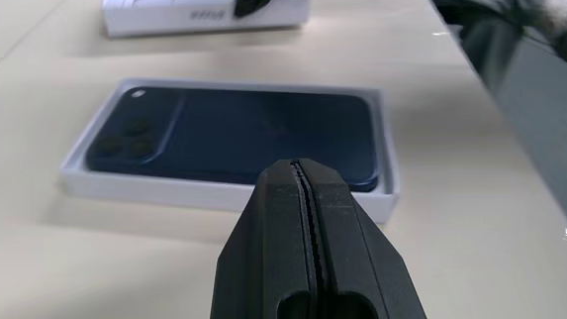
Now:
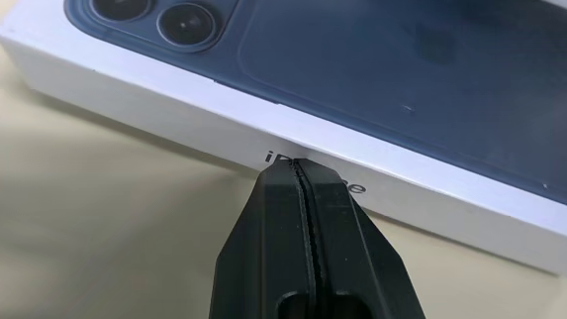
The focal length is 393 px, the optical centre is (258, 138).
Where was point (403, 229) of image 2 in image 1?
hidden
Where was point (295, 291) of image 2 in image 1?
on the gripper
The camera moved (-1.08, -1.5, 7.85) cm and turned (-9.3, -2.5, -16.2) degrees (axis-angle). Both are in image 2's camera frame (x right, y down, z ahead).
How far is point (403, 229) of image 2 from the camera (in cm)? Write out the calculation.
Match in image 1: hidden, so can't triangulate
Estimated depth: about 11.3 cm
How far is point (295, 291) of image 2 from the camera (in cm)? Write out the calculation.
Match in image 1: it moves with the camera, so can't triangulate
Estimated depth: about 5.7 cm
